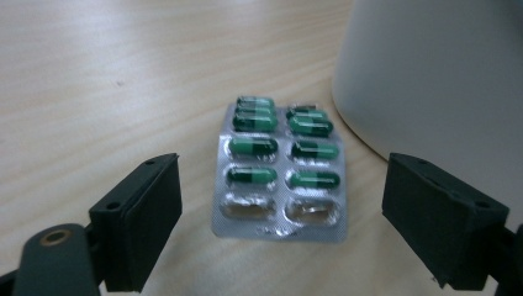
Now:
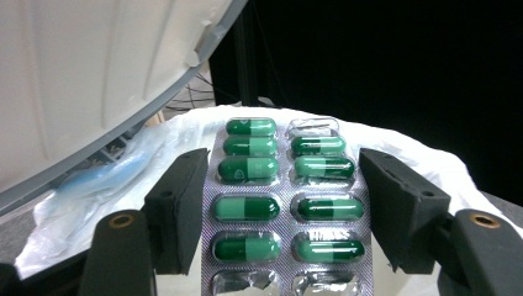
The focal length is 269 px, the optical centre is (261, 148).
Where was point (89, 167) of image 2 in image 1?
out of view
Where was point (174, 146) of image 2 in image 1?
out of view
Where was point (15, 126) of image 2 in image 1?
out of view
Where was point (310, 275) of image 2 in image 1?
moved
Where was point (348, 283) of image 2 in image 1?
moved
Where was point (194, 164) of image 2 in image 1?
on the gripper
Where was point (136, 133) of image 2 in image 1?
out of view
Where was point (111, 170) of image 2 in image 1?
out of view
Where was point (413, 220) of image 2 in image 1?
on the gripper
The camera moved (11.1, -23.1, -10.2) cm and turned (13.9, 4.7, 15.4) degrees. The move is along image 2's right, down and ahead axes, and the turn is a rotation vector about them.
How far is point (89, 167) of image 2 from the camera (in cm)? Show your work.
Match in image 1: out of view, so can't triangulate
Estimated depth ≈ 15.4 cm
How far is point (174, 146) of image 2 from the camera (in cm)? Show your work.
Match in image 1: out of view, so can't triangulate
Estimated depth ≈ 19.9 cm
